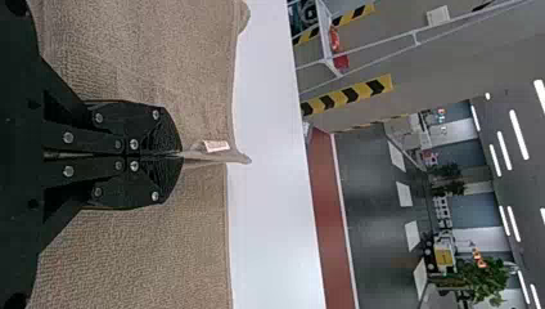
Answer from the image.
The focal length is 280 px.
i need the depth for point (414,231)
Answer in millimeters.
7015 mm
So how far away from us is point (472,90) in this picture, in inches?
86.2 in
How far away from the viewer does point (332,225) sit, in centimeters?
265.1 cm
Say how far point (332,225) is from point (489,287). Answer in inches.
270.1 in
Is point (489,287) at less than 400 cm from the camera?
No
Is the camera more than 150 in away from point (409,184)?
Yes
